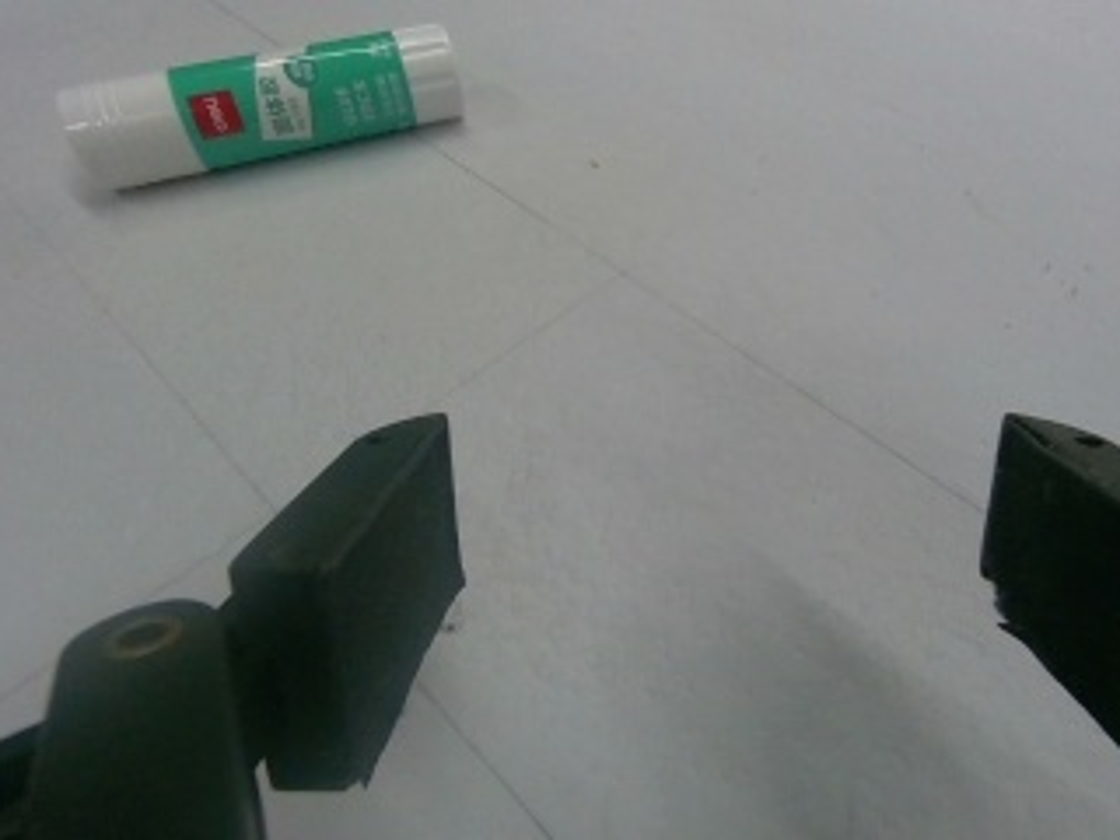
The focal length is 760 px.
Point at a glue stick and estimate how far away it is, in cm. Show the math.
Pixel: (197, 117)
Edges: (71, 142), (453, 69)
Apparent span = √((453 - 71)² + (142 - 69)²) = 389 px
True span ≈ 9.6 cm
Depth = focal length × true span / apparent span = 760 × 9.6 / 389 = 18.8 cm
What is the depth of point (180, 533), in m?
0.141
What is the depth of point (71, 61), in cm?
24.2
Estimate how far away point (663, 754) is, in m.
0.120
